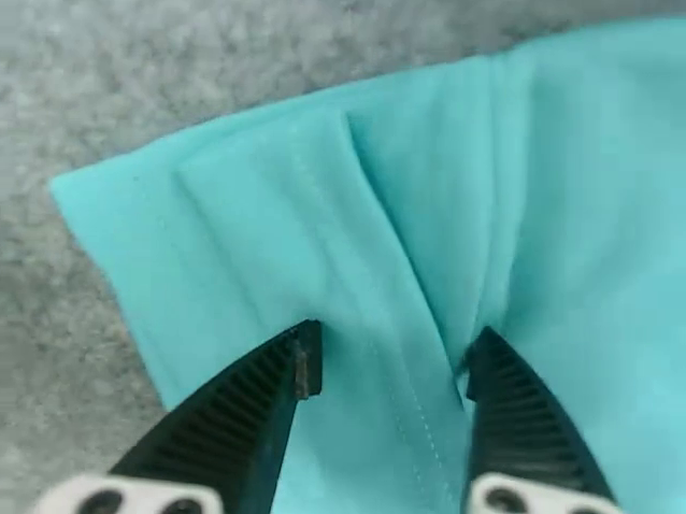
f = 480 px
The camera sees the spot at (622,269) at a depth of 11.1 cm.
Seen from the camera, the spot at (401,269) lies at a depth of 11.3 cm.
Straight-line distance, the spot at (82,155) to the spot at (259,194): 3.8 cm.
The z-distance from the camera to the spot at (110,144) is 10.5 cm.
The z-distance from the camera to the spot at (268,114) is 10.0 cm.
In this image, the depth of the spot at (259,194) is roughly 10.7 cm.
Relative to the camera, the spot at (82,155) sits at a depth of 10.6 cm.
